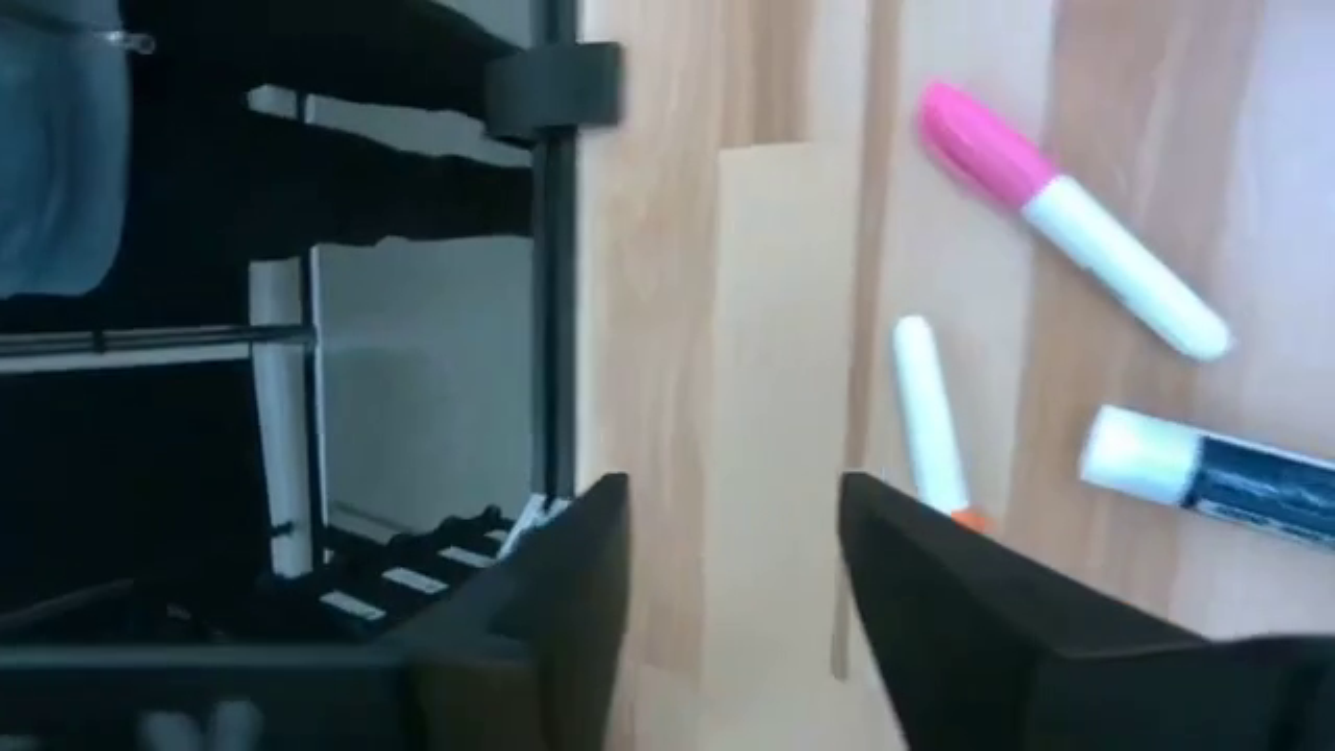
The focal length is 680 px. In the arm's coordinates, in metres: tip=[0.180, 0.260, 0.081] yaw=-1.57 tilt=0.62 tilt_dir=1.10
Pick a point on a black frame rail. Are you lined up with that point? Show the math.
Black frame rail: pixel (555, 313)
Where the gripper would land if lowered vertically: (885, 419)
Gap right in the picture ~ -0.116 m
Gap up in the picture ~ 0.029 m
Picture right, in the arm's axes = (cos(yaw), sin(yaw)) = (cos(-1.57), sin(-1.57)) = (0.001, -1.000)
Picture up, in the arm's axes = (-sin(yaw), cos(yaw)) = (1.000, 0.001)
Move = gap right * picture right + gap up * picture up = -0.116 * (0.001, -1.000) + 0.029 * (1.000, 0.001) = (0.029, 0.116) m
Target = tip + move = (0.180, 0.260) + (0.029, 0.116) = (0.209, 0.376) m
Distance to move = sqrt(0.029**2 + 0.116**2) = 0.120 m
Lined up (within 0.02 m)? 0.120 >= 0.02, so no
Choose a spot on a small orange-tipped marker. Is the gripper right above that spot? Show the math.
Small orange-tipped marker: pixel (931, 418)
Where the gripper would land if lowered vertically: (885, 419)
Gap right in the picture ~ 0.012 m
Gap up in the picture ~ 0.002 m
Picture right, in the arm's axes = (cos(yaw), sin(yaw)) = (cos(-1.57), sin(-1.57)) = (0.001, -1.000)
Picture up, in the arm's axes = (-sin(yaw), cos(yaw)) = (1.000, 0.001)
Move = gap right * picture right + gap up * picture up = 0.012 * (0.001, -1.000) + 0.002 * (1.000, 0.001) = (0.002, -0.012) m
Target = tip + move = (0.180, 0.260) + (0.002, -0.012) = (0.182, 0.248) m
Distance to move = sqrt(0.002**2 + (-0.012)**2) = 0.012 m
Lined up (within 0.02 m)? 0.012 < 0.02, so yes
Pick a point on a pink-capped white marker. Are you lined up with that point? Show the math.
Pink-capped white marker: pixel (1075, 220)
Where the gripper would land if lowered vertically: (885, 419)
Gap right in the picture ~ 0.043 m
Gap up in the picture ~ 0.050 m
Picture right, in the arm's axes = (cos(yaw), sin(yaw)) = (cos(-1.57), sin(-1.57)) = (0.001, -1.000)
Picture up, in the arm's axes = (-sin(yaw), cos(yaw)) = (1.000, 0.001)
Move = gap right * picture right + gap up * picture up = 0.043 * (0.001, -1.000) + 0.050 * (1.000, 0.001) = (0.050, -0.043) m
Target = tip + move = (0.180, 0.260) + (0.050, -0.043) = (0.230, 0.217) m
Distance to move = sqrt(0.050**2 + (-0.043)**2) = 0.066 m
Lined up (within 0.02 m)? 0.066 >= 0.02, so no
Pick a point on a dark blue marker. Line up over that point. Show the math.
Dark blue marker: pixel (1223, 478)
Where the gripper would land if lowered vertically: (885, 419)
Gap right in the picture ~ 0.072 m
Gap up in the picture ~ -0.004 m
Picture right, in the arm's axes = (cos(yaw), sin(yaw)) = (cos(-1.57), sin(-1.57)) = (0.001, -1.000)
Picture up, in the arm's axes = (-sin(yaw), cos(yaw)) = (1.000, 0.001)
Move = gap right * picture right + gap up * picture up = 0.072 * (0.001, -1.000) + (-0.004) * (1.000, 0.001) = (-0.004, -0.072) m
Target = tip + move = (0.180, 0.260) + (-0.004, -0.072) = (0.176, 0.188) m
Distance to move = sqrt((-0.004)**2 + (-0.072)**2) = 0.072 m
Lined up to begin with (within 0.02 m)? 0.072 >= 0.02, so no
